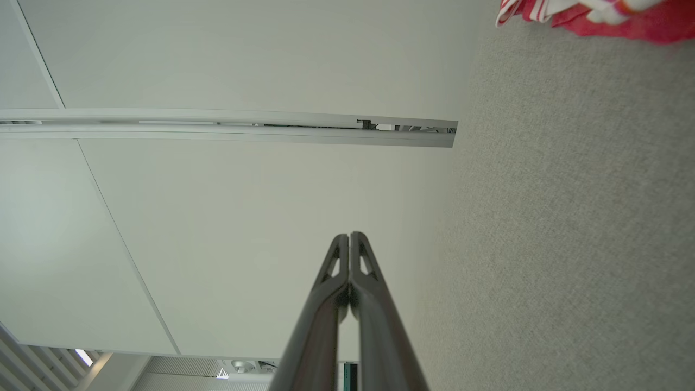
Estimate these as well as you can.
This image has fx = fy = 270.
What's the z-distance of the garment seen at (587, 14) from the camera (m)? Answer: 0.148 m
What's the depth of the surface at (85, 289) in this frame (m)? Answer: 0.973 m
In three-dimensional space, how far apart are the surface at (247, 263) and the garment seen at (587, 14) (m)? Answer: 0.925 m
